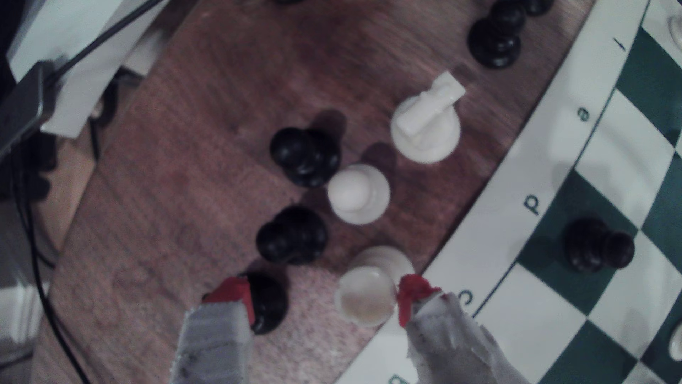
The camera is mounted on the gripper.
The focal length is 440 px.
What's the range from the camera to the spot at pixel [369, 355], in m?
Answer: 0.137 m
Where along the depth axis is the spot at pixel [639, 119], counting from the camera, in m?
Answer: 0.127 m
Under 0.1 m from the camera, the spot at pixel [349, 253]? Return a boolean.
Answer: False
